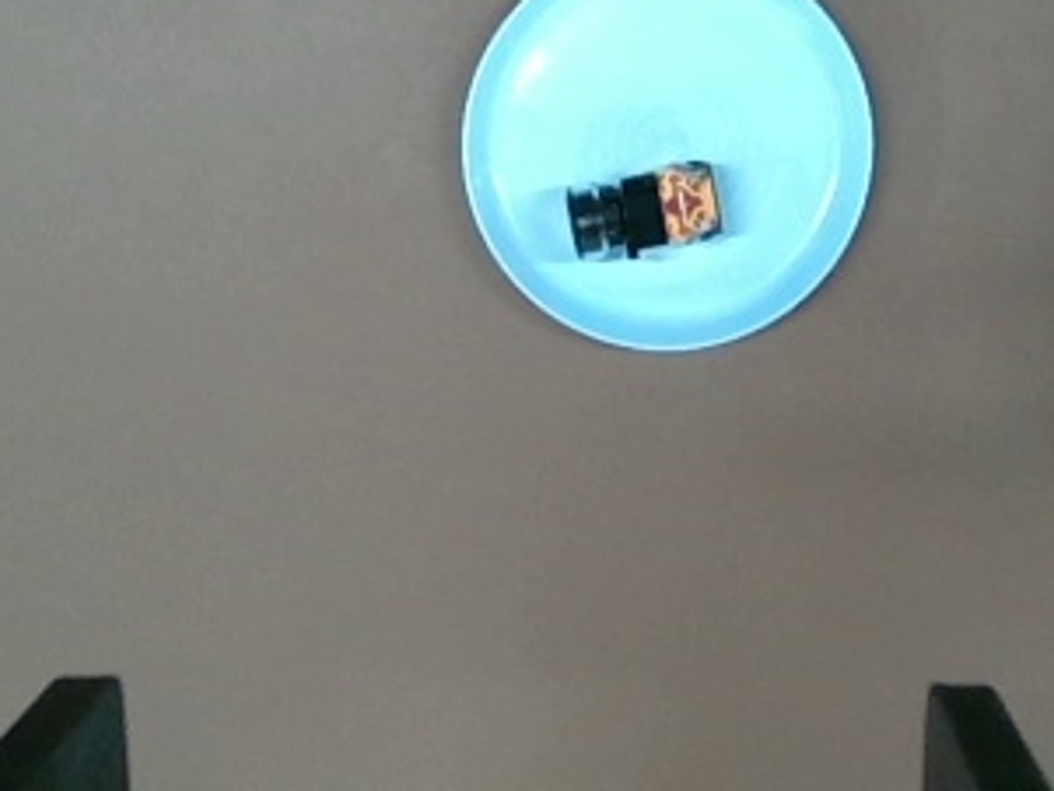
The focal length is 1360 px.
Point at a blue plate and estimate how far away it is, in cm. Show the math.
Location: (656, 54)
Edge pixels: (463, 145), (873, 145)
Size in pixels = 873 - 463 = 410 px
Physical size ≈ 18.7 cm
Depth = focal length · physical size / size in pixels = 1360 · 18.7 / 410 = 62.0 cm
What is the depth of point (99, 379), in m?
0.653
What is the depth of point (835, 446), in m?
0.648
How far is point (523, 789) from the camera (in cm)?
66.8
